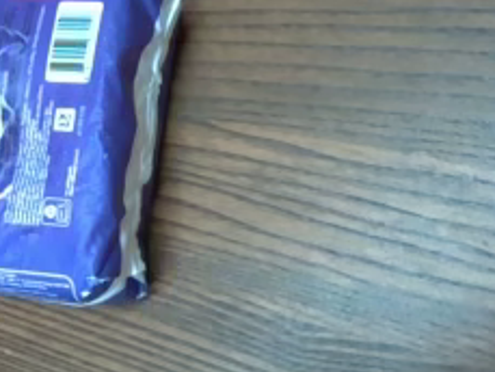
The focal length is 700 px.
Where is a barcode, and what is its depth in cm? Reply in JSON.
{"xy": [78, 14], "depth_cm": 26.7}
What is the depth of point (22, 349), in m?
0.308
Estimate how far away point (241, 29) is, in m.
0.308
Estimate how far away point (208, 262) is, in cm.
29.0
